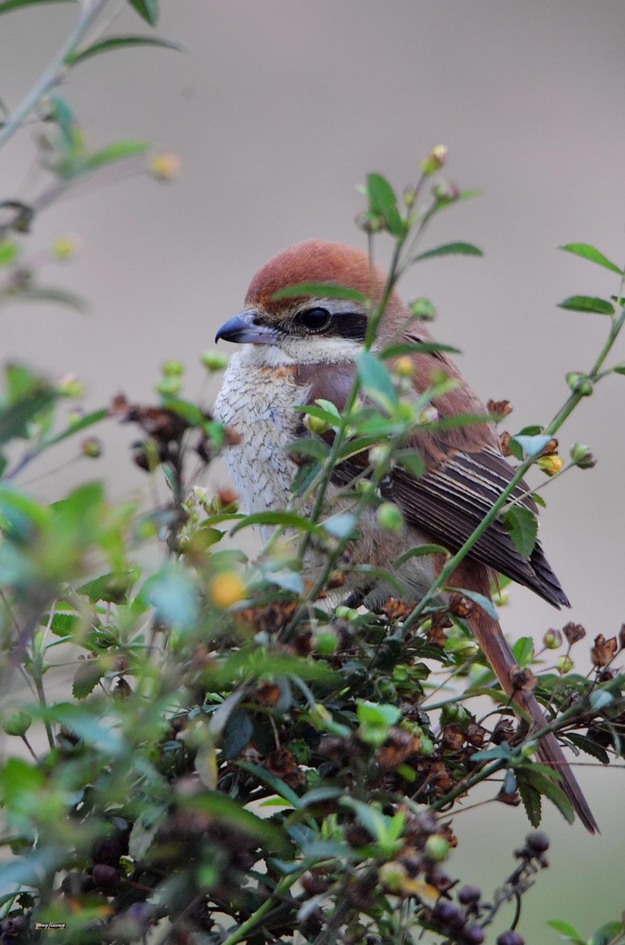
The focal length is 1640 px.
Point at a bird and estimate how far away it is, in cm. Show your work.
Position in the image: (450, 457)
Edges: (256, 272), (597, 830)
Apparent size = sqrt((597 - 256)**2 + (830 - 272)**2) = 654 px
Real size ~ 16.5 cm
Distance from the camera = focal length * real size / apparent size = 1640 * 16.5 / 654 = 41.4 cm
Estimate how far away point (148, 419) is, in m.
0.231
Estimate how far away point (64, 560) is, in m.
0.208
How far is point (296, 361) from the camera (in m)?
0.439
